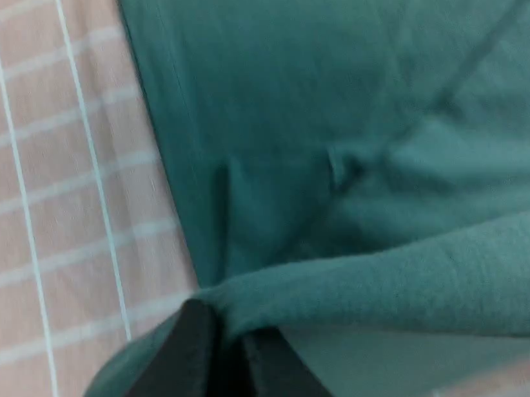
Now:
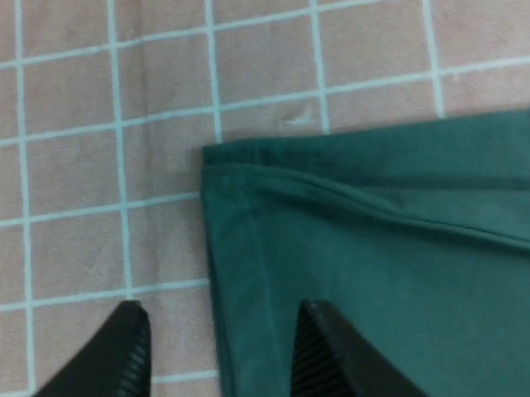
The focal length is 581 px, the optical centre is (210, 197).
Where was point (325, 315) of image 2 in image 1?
on the gripper
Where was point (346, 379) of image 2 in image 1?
on the gripper
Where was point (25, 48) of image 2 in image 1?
out of view
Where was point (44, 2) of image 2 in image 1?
out of view
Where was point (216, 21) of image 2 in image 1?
out of view
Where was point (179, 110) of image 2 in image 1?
out of view
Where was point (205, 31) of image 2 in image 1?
out of view
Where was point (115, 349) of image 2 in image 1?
on the gripper
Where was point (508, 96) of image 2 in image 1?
out of view
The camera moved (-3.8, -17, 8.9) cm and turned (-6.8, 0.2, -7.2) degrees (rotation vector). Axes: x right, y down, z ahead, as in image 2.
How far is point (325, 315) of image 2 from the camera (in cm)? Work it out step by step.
Same point in image 1: it moves with the camera, so can't triangulate
Estimated depth ≈ 10.6 cm
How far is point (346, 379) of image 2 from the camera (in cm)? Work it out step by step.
Same point in image 1: it moves with the camera, so can't triangulate
Estimated depth ≈ 8.4 cm
